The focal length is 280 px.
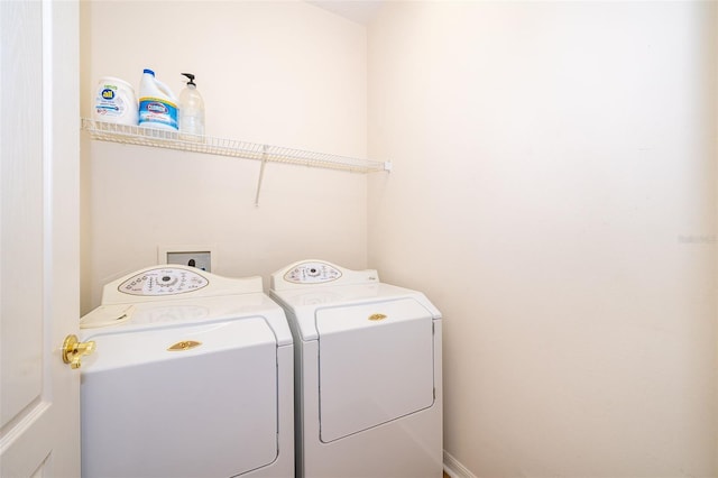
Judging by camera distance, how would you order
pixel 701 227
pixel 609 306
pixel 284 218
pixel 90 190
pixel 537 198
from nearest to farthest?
pixel 701 227 → pixel 609 306 → pixel 537 198 → pixel 90 190 → pixel 284 218

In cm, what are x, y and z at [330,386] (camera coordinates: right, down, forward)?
(-12, 61, 117)

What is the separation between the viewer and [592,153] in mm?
1040

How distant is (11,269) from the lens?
550 mm

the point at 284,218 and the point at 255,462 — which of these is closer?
the point at 255,462

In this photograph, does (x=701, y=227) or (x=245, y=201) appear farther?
(x=245, y=201)

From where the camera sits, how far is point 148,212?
1.58 metres

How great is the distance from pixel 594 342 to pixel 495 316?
389 mm

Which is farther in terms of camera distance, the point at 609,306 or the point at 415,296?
the point at 415,296

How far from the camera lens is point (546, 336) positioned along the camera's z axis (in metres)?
1.19

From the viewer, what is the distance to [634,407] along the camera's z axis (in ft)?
3.16

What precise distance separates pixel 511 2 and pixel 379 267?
64.3 inches

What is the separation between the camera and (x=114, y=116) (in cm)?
123

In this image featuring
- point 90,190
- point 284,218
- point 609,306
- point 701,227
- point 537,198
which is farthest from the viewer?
point 284,218

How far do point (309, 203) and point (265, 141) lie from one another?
0.50m

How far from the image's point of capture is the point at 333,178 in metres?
2.15

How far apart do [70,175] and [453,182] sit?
1.54 m

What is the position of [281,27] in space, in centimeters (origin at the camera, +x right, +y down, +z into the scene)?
(-53, -144, 193)

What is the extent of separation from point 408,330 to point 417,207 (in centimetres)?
79

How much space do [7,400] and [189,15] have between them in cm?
200

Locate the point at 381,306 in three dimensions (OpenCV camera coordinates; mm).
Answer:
(114, 336, 1403)

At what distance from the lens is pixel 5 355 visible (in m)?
0.52

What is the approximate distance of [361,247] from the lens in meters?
2.29
